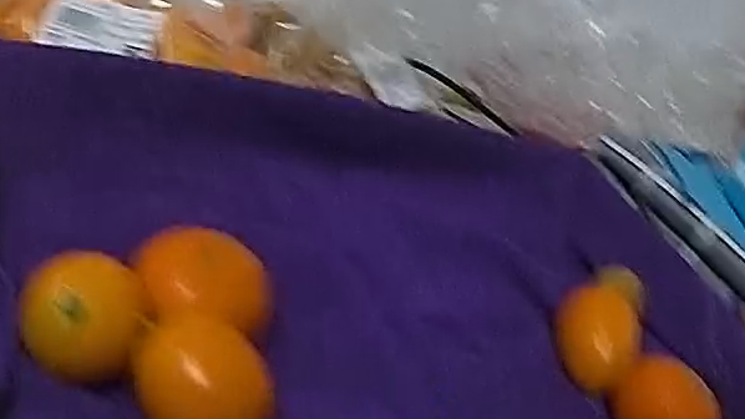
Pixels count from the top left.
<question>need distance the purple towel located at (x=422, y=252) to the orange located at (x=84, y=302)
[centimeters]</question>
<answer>Approx. 17.0 cm</answer>
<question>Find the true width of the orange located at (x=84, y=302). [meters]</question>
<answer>Approx. 0.031 m</answer>
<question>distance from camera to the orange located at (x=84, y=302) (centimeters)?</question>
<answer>Approx. 18.0 cm</answer>
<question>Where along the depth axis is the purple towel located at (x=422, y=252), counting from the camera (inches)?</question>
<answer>Approx. 12.3 in</answer>
